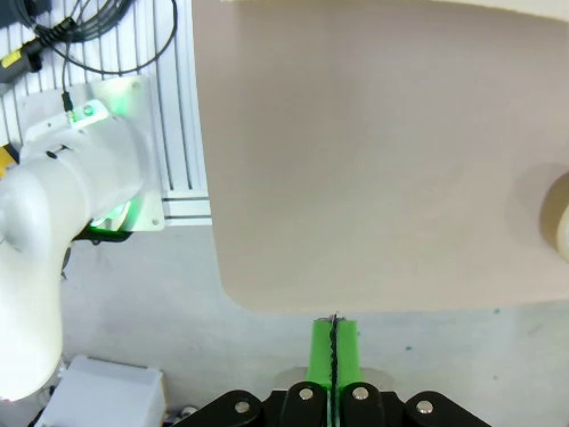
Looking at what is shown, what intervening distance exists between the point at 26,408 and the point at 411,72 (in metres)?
2.844

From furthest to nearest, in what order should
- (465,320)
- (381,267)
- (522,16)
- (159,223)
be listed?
(465,320) > (159,223) > (381,267) > (522,16)

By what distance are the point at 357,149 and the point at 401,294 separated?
194 millimetres

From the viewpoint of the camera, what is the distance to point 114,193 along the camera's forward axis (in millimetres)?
522

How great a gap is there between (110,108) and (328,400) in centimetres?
57.5

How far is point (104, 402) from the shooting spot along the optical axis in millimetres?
1572

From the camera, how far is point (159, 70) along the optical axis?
553mm

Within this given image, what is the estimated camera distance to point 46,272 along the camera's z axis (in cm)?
34.6

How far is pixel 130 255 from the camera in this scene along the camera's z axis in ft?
5.130

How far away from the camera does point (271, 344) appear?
1684 mm

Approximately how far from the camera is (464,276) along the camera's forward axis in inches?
19.00

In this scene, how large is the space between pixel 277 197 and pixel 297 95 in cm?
11.5

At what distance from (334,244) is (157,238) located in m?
1.181

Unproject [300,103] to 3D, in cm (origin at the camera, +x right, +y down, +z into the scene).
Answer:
(1.5, -11.3, 41.7)

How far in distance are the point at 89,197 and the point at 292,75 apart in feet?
0.877

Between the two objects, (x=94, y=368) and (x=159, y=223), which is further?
(x=94, y=368)

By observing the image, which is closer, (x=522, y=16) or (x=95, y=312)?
(x=522, y=16)

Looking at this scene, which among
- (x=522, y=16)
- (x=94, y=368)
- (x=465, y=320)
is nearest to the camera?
(x=522, y=16)

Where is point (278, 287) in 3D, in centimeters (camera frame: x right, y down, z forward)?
(-0.7, 9.1, 50.5)

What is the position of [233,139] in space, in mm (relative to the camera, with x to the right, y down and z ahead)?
(-55, -79, 436)

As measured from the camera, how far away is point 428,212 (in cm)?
45.4

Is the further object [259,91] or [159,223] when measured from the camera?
[159,223]

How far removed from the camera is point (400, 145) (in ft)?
1.397
